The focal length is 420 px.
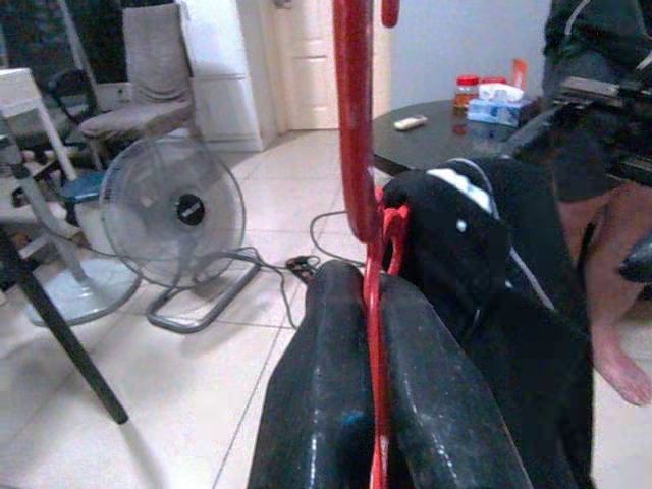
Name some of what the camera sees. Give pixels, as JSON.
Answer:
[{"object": "red hanger", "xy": [354, 122]}]

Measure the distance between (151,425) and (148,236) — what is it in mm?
478

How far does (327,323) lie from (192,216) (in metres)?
1.16

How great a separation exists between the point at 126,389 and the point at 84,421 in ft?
0.36

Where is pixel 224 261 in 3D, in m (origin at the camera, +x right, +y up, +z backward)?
(-0.320, -0.049, -1.308)

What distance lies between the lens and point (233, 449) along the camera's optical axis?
0.90m

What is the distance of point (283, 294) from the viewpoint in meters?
1.30

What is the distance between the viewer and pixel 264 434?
0.214ft

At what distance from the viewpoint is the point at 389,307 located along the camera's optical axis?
7.5cm

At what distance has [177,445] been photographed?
922 millimetres

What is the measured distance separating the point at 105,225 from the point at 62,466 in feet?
1.80

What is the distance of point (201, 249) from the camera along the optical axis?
48.96 inches

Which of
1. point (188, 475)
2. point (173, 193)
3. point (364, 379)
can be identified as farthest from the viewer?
point (173, 193)

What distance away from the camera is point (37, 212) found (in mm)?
1229

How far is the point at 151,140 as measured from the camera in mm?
1124

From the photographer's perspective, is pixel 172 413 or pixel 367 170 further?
pixel 172 413

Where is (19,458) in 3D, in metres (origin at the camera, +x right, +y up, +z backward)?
(-0.681, -0.475, -0.929)

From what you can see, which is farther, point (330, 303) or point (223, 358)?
point (223, 358)
